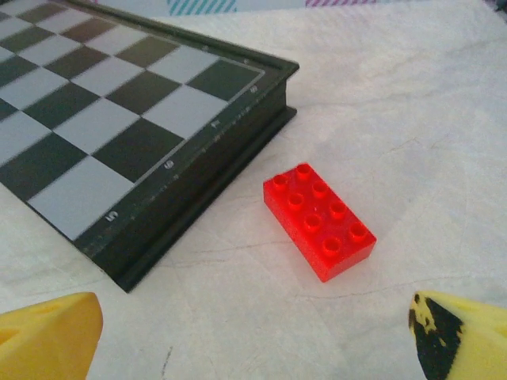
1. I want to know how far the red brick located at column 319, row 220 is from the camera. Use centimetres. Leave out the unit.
16
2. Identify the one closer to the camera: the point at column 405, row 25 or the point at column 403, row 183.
point at column 403, row 183
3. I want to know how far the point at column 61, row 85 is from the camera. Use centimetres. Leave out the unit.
23
